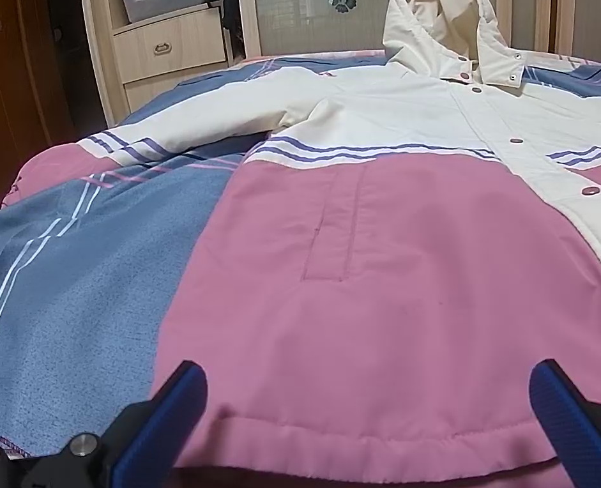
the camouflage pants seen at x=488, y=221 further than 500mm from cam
Can't see any camouflage pants.
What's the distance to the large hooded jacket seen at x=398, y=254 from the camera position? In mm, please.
213
